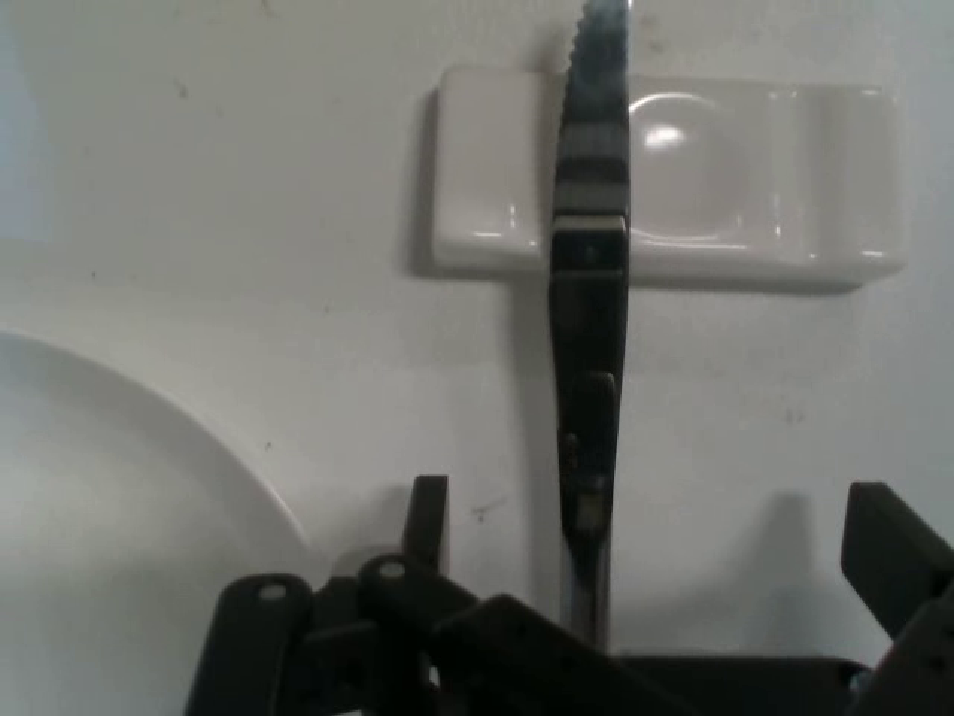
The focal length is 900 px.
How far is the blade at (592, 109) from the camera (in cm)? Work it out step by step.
Actual span ≈ 1.3 cm
Endpoints: (564, 109), (627, 109)
Span in pixels = 627 - 564 = 63 px
Distance = focal length * actual span / span in pixels = 900 * 1.3 / 63 = 18.6 cm
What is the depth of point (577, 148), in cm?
18.2
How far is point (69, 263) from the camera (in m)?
0.195
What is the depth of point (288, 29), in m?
0.200
